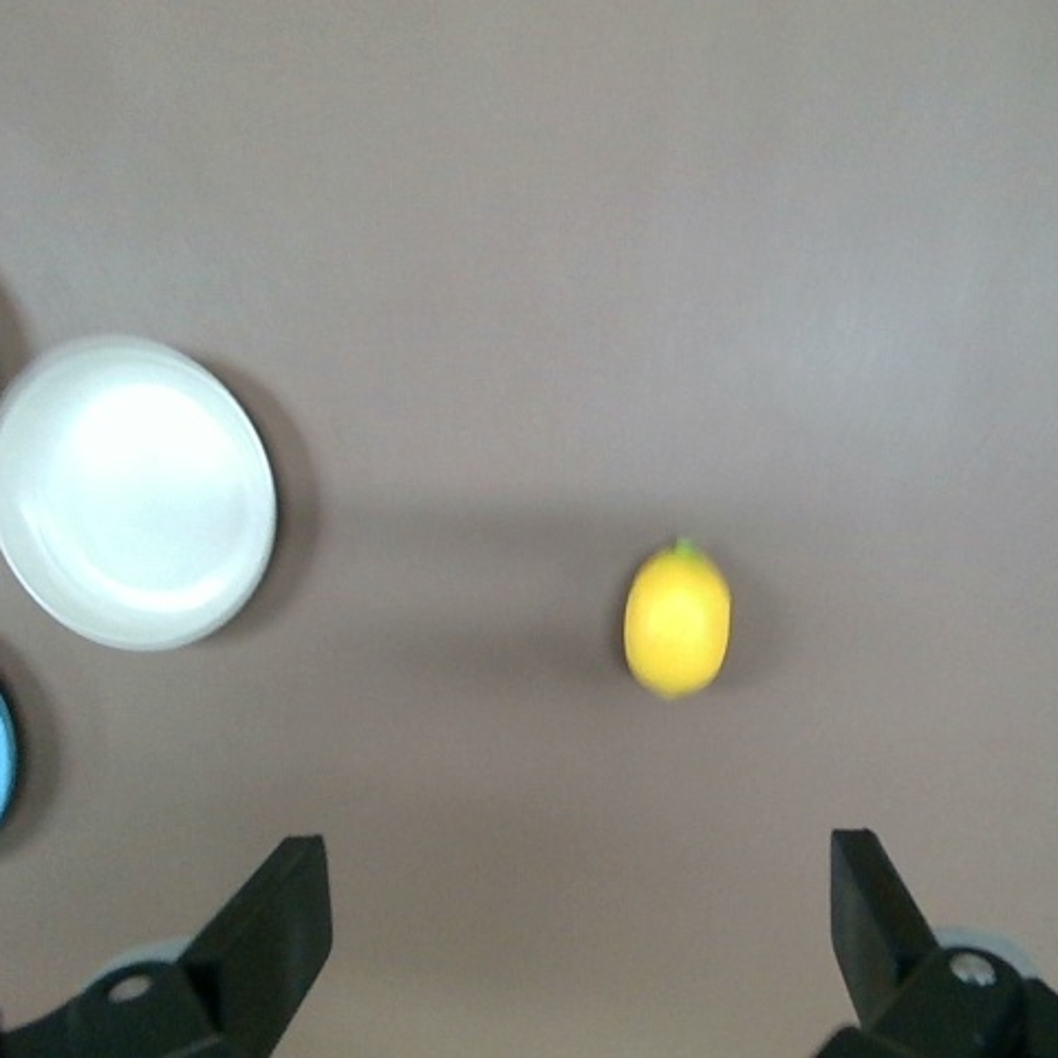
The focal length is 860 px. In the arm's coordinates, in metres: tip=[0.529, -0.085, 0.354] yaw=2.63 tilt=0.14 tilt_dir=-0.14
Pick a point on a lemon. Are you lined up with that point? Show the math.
Lemon: at (679, 596)
Going straight down, the gripper lands at: (693, 531)
Error right in the image ≈ -0.003 m
Error up in the image ≈ -0.026 m
Image right, in the arm's axes = (cos(yaw), sin(yaw)) = (cos(2.63), sin(2.63)) = (-0.872, 0.490)
Image up, in the arm's axes = (-sin(yaw), cos(yaw)) = (-0.490, -0.872)
Move = error right * image right + error up * image up = -0.003 * (-0.872, 0.490) + (-0.026) * (-0.490, -0.872) = (0.015, 0.021) m
New position = tip + move = (0.529, -0.085) + (0.015, 0.021) = (0.544, -0.064) m
Distance to move = sqrt(0.015^2 + 0.021^2) = 0.026 m
Lined up (within 0.02 m)? 0.026 >= 0.02, so no
